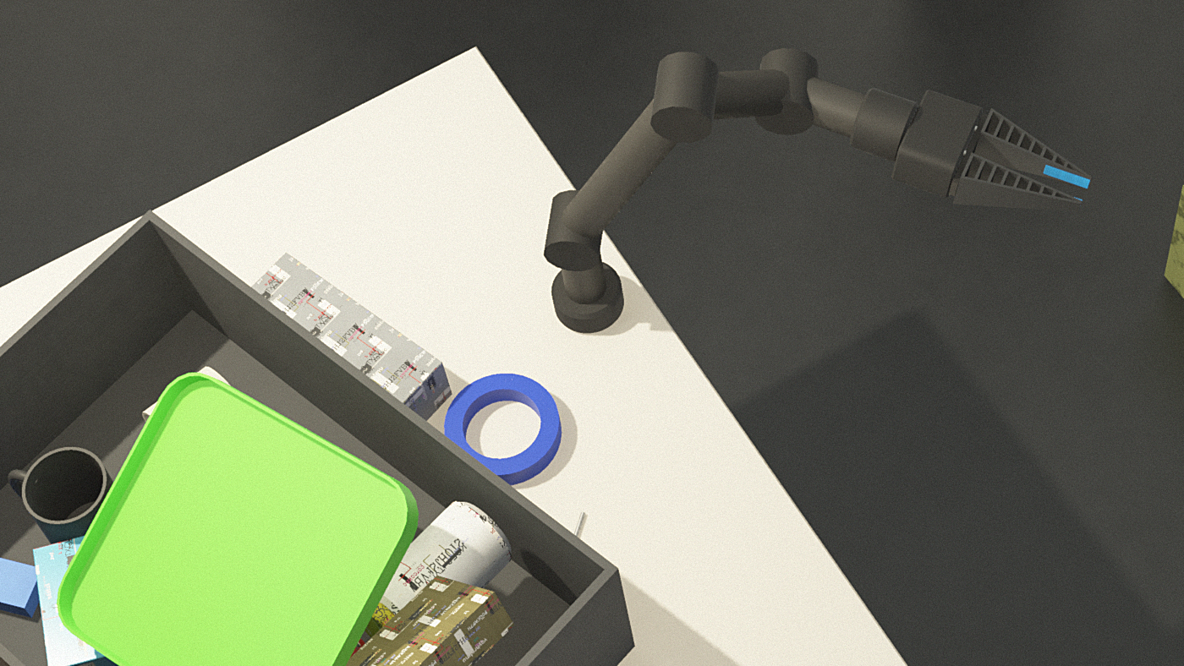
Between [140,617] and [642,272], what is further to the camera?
[642,272]

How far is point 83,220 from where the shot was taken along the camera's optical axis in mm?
3558

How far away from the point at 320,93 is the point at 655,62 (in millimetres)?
518

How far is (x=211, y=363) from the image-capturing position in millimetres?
2363

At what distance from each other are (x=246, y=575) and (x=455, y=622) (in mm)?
195

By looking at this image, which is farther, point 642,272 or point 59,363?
point 642,272

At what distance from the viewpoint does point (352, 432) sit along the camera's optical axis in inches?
90.42

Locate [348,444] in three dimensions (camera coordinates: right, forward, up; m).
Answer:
(-0.238, 2.300, -0.108)

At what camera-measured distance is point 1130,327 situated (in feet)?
10.779

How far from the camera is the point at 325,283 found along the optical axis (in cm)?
232.4

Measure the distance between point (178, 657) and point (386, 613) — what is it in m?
0.184

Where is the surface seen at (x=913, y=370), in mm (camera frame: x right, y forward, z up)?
(448, 3285, -52)

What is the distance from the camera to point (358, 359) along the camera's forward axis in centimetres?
227.6

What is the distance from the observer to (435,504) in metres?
2.256

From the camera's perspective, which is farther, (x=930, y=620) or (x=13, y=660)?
(x=930, y=620)

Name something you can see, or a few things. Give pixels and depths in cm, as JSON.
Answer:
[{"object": "tray", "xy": [235, 541], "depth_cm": 205.3}]

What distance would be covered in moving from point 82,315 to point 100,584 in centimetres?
29.2

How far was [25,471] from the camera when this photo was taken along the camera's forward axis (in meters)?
2.321
